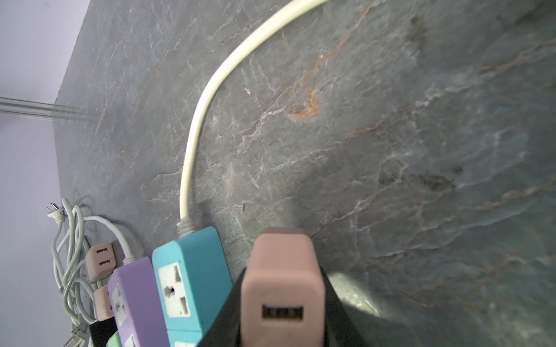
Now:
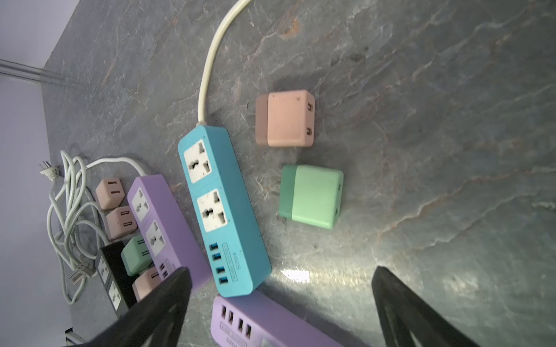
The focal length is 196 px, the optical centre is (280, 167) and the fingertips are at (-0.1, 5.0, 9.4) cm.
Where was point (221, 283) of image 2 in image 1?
out of view
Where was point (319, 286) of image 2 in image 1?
out of view
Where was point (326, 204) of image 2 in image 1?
out of view
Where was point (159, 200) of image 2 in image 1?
[138, 304]
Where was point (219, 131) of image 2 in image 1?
[207, 235]
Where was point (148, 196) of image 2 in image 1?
[126, 299]
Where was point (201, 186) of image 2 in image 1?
[179, 327]
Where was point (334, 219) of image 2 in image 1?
out of view
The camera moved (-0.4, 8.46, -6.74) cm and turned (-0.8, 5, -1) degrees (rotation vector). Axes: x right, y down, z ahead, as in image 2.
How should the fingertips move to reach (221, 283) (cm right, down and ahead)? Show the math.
Same point in image 1: out of view, so can't triangulate
Depth ≈ 19.1 cm
Right of the camera ≈ -5.8 cm
Down from the camera ≈ 10.7 cm
Offset = (right, down, depth) - fingertips = (-5.8, 10.7, 19.1) - (-0.1, 5.0, 9.4) = (-5.7, 5.7, 9.7) cm
Between the fingers? no
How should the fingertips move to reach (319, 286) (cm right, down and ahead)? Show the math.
Same point in image 1: out of view, so can't triangulate
Depth ≈ 17.3 cm
Right of the camera ≈ 3.4 cm
Down from the camera ≈ 9.9 cm
Offset = (right, down, depth) - fingertips = (3.4, 9.9, 17.3) - (-0.1, 5.0, 9.4) = (3.5, 4.9, 7.9) cm
Between the fingers? no
